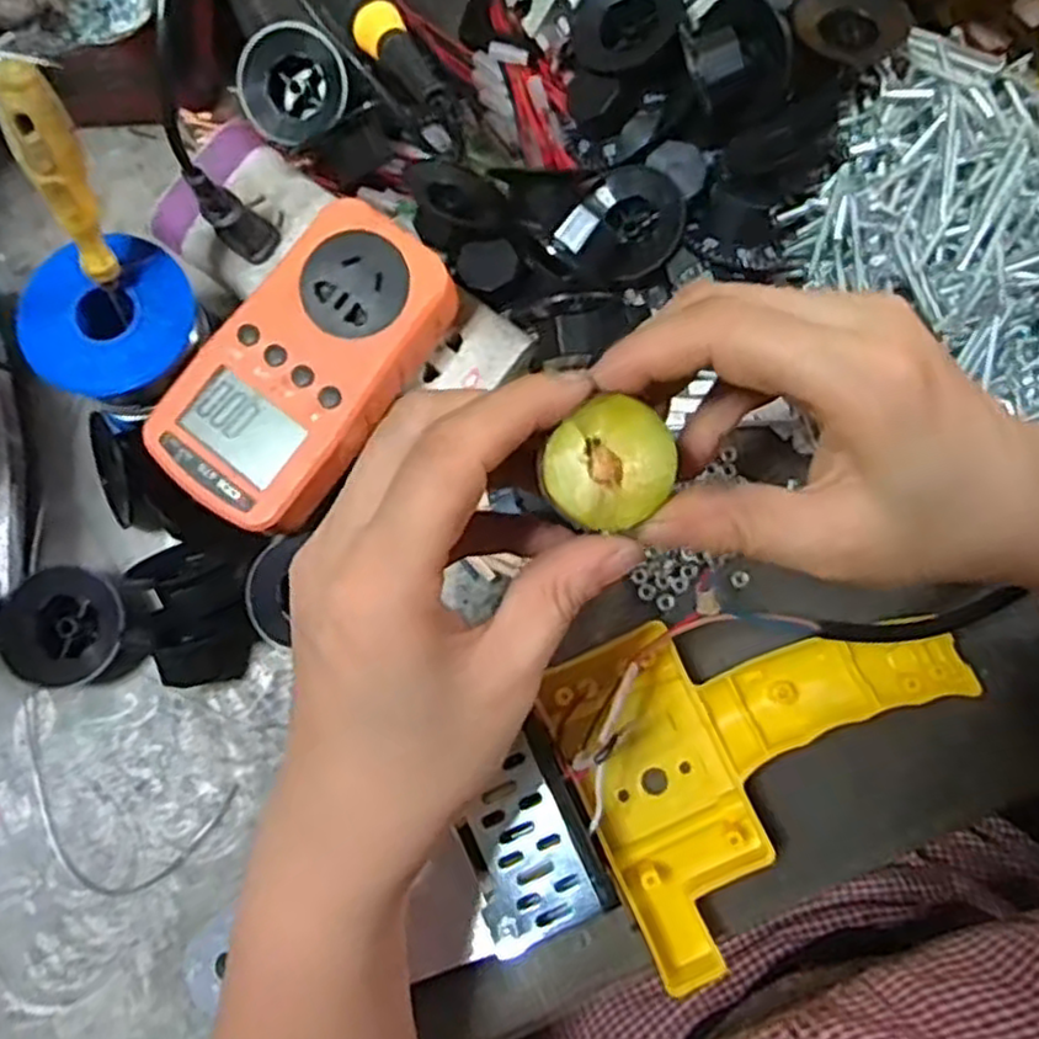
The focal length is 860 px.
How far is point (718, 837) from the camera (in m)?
0.319
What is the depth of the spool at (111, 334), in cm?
34.7
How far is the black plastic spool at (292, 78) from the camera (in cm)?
40.2
